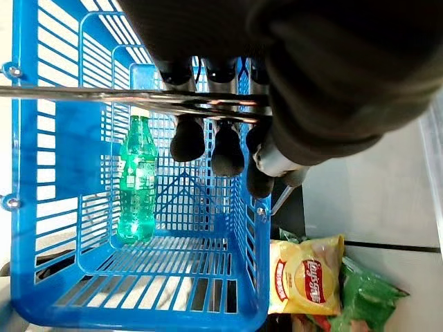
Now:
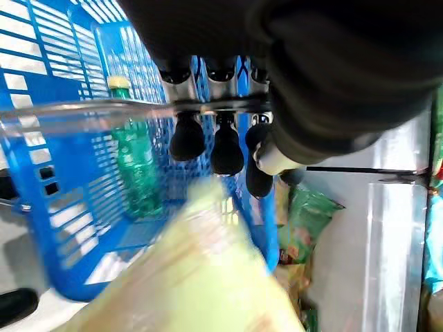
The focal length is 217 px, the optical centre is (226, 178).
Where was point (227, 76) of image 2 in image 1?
on the gripper
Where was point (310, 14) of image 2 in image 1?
on the gripper
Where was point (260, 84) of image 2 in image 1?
on the gripper
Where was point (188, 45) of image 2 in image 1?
on the gripper
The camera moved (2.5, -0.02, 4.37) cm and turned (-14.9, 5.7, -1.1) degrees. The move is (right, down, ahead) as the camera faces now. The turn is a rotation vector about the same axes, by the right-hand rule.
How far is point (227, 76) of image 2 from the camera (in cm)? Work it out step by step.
In image 1: it moves with the camera, so can't triangulate
Depth by eye ~ 11.4 cm
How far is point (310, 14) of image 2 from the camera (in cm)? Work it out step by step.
In image 1: it moves with the camera, so can't triangulate
Depth by eye ~ 4.5 cm
